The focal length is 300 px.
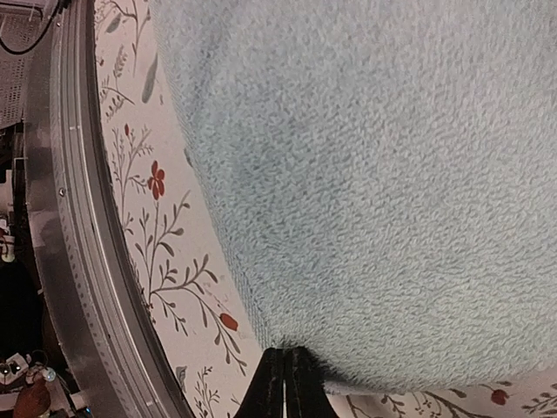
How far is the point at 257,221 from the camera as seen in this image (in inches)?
3.72

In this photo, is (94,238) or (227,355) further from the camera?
(94,238)

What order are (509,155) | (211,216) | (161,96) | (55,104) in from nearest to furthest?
(509,155), (211,216), (161,96), (55,104)

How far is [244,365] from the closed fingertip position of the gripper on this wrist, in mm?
37

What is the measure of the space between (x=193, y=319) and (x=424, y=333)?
11.2 centimetres

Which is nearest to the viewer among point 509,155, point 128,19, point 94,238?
point 509,155

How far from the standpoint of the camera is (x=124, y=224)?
173 millimetres

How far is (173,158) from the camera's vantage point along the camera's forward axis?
13.4cm

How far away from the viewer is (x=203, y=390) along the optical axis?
0.144m

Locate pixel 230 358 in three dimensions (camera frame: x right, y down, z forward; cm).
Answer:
(-2.3, 7.1, 12.5)

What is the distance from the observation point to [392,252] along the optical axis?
0.070 metres

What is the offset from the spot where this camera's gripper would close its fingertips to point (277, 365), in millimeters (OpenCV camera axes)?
(-2, -5, -13)

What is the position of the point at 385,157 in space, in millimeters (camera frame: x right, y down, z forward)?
(26, -12, 69)

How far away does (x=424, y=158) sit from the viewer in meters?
0.063

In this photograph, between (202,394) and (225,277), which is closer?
(225,277)

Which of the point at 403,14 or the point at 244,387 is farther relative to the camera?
the point at 244,387

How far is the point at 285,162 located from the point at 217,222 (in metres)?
0.041

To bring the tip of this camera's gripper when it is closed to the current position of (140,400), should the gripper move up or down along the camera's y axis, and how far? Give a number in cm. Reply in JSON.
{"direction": "down", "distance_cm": 12.5}

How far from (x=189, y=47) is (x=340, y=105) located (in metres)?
0.069

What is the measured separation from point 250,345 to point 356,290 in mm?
64

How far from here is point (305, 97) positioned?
0.079 metres

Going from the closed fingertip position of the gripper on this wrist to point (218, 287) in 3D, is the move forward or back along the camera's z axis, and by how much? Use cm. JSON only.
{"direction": "forward", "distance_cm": 3.1}

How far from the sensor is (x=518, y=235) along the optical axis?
0.051m

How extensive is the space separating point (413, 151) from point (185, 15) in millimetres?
107

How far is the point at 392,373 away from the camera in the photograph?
0.071 meters

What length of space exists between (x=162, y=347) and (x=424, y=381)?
6.40 inches

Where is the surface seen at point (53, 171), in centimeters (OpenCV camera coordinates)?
(-28.2, -4.5, 29.4)
